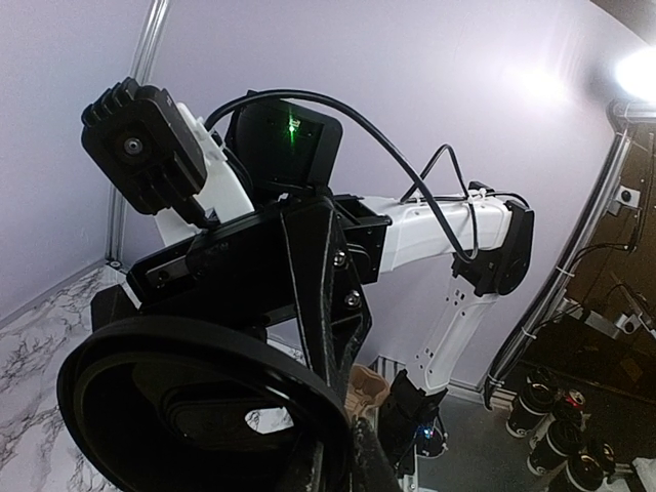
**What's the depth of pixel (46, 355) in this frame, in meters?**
0.436 meters

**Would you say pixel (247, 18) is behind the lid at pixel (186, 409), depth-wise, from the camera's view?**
Yes

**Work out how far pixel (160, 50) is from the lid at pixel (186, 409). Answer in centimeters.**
81.2 centimeters

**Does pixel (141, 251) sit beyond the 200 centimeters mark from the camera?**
No

